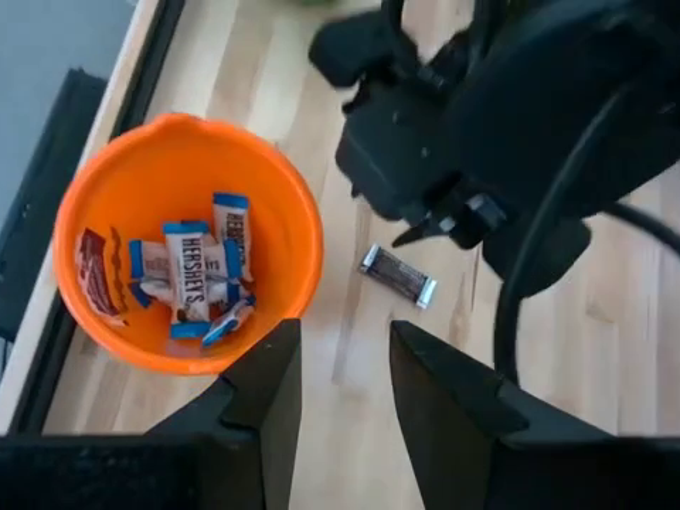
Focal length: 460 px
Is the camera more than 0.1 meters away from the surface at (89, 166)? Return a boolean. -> true
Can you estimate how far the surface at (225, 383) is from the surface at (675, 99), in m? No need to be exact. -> 0.13 meters
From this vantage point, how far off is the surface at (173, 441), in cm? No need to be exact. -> 3 centimeters
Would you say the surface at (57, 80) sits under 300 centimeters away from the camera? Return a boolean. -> true
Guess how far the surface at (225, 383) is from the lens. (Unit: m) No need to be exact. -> 0.07 meters
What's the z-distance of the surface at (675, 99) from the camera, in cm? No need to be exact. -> 13 centimeters
